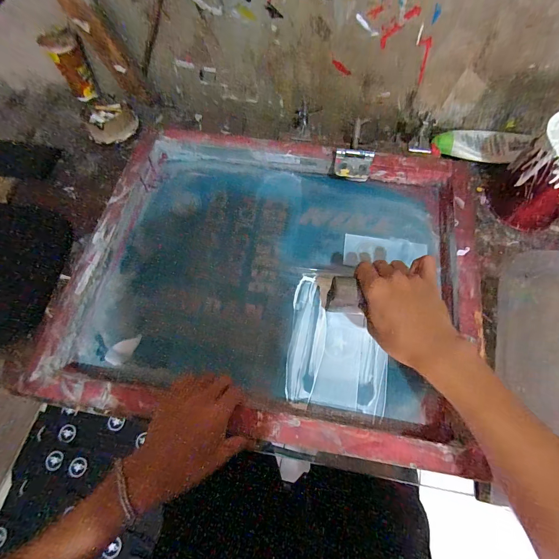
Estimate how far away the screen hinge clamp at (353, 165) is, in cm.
53.4
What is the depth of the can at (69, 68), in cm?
61.3
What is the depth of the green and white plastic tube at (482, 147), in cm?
55.9
